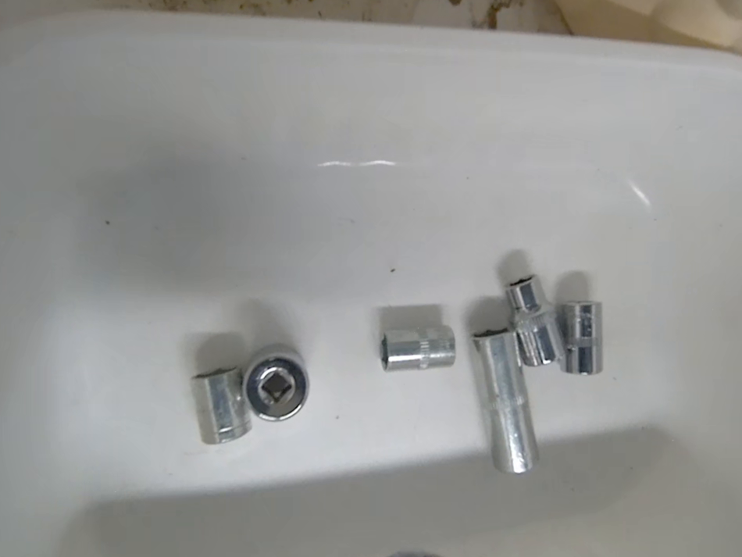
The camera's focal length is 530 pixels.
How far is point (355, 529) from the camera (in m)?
0.187
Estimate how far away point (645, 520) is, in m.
0.204
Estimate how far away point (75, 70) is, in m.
0.109
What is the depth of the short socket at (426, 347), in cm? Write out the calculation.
True size ~ 2.7 cm
Edge pixels: (380, 352), (455, 345)
Size in pixels = sqrt((455 - 380)**2 + (352 - 345)**2) = 75 px
Depth = focal length * true size / size in pixels = 530 * 2.7 / 75 = 19.1 cm
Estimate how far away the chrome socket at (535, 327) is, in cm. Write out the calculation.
True size ~ 3.0 cm
Edge pixels: (523, 279), (545, 364)
Size in pixels = sqrt((545 - 523)**2 + (364 - 279)**2) = 88 px
Depth = focal length * true size / size in pixels = 530 * 3.0 / 88 = 18.1 cm
